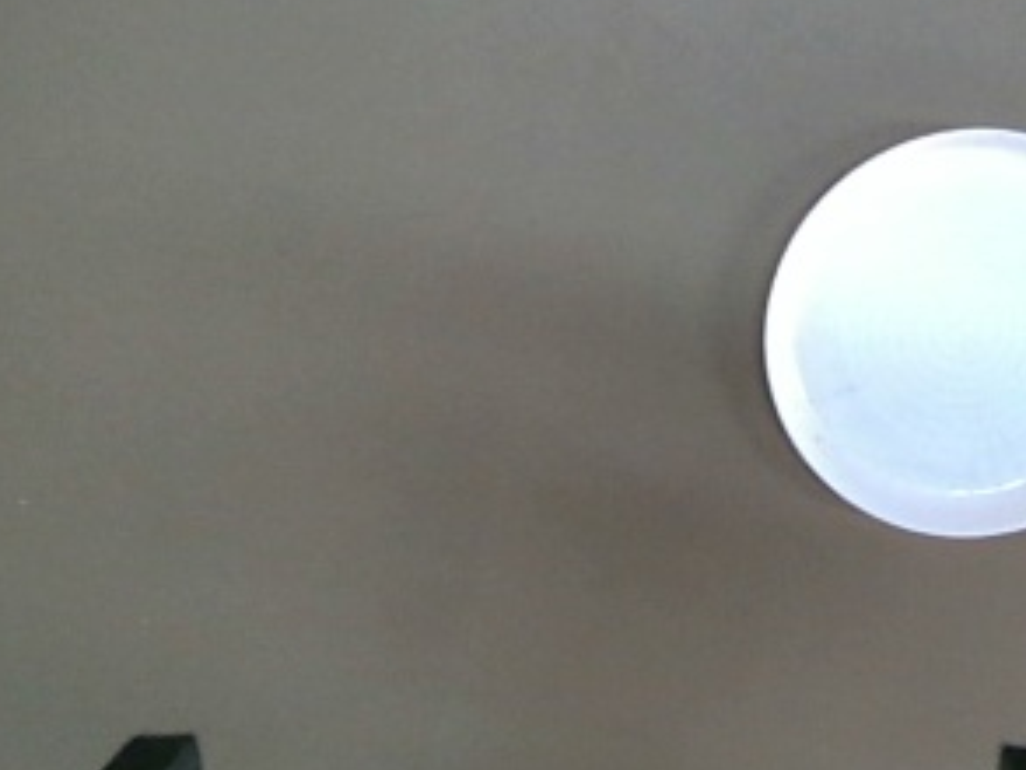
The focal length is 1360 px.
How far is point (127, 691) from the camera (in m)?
0.65
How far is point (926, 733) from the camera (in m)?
0.65
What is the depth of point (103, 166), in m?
0.60
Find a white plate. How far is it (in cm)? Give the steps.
Pixel: (978, 313)
Opposite edges: (971, 131), (971, 533)
Span in pixels = 533 - 131 = 402 px
Real span ≈ 18.4 cm
Depth = focal length · real span / span in pixels = 1360 · 18.4 / 402 = 62.2 cm
